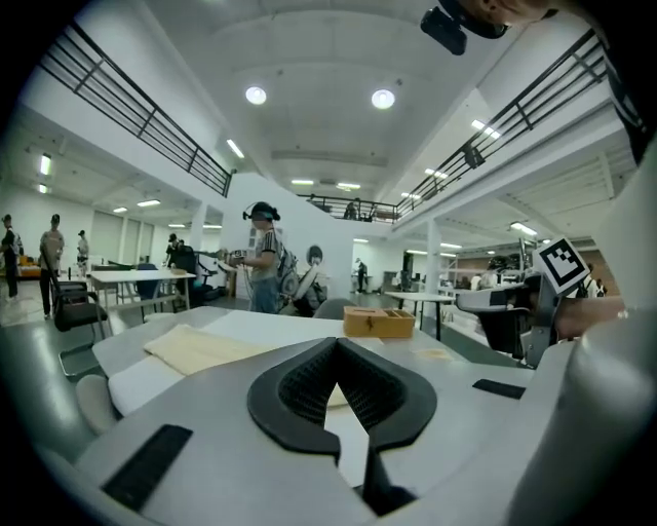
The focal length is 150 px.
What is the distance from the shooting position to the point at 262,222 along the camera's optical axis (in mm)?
1294

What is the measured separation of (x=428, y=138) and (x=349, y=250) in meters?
4.026

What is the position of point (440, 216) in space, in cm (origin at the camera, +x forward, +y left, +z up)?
(306.3, -243.9, 103.7)

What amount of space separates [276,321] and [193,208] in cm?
461.6

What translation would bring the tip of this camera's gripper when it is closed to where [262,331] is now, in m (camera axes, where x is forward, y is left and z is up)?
(0.452, 0.296, -0.227)

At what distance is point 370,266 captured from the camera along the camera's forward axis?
240.92 inches

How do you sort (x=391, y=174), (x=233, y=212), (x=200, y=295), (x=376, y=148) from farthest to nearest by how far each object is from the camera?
(x=391, y=174) → (x=376, y=148) → (x=233, y=212) → (x=200, y=295)

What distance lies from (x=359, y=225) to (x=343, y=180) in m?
3.713

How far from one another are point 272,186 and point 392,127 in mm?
4509

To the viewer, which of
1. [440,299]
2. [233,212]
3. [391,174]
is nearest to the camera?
[440,299]

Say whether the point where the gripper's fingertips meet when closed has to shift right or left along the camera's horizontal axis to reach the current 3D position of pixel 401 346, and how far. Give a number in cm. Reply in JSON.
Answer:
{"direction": "right", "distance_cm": 25.2}

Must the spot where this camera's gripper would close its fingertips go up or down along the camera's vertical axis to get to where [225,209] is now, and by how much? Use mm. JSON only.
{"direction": "up", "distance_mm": 1623}

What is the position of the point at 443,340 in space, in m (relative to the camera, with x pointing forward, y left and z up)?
(2.044, -1.780, -1.280)

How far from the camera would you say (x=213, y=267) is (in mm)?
2974

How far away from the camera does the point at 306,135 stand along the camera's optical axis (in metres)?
4.925

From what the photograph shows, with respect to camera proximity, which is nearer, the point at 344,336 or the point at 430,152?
the point at 344,336

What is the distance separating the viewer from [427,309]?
10.663 feet

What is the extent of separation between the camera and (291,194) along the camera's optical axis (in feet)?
13.430

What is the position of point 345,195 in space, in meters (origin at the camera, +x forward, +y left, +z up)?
(8.786, -0.687, 3.919)

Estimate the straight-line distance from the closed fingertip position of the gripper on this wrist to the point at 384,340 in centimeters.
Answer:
57.0

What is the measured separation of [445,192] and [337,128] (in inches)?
173.80

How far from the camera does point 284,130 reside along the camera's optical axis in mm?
4689

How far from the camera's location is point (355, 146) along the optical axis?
539.6cm

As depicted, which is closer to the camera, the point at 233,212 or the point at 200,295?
the point at 200,295

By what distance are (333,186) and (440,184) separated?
19.789 ft

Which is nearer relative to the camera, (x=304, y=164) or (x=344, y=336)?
(x=344, y=336)

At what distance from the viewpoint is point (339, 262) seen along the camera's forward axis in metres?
4.141
